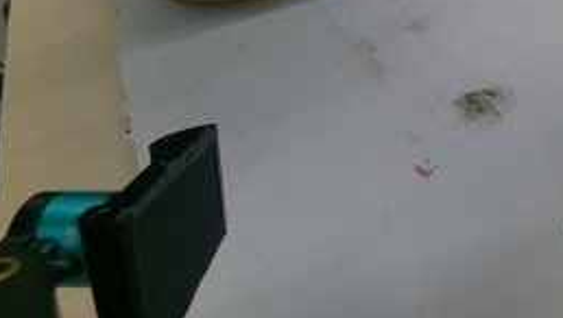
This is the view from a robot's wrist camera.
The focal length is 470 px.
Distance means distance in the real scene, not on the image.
Pixel [105, 114] lies at a distance from pixel [461, 107] of about 219 millimeters.
Seen from the camera, pixel [365, 249] lies at a depth of 201 millimeters.
From the viewpoint, pixel [461, 107] is farther than pixel [258, 286] by approximately 32 millimeters.
A straight line from pixel [505, 199] to pixel [86, 155] would be 233 millimeters long.
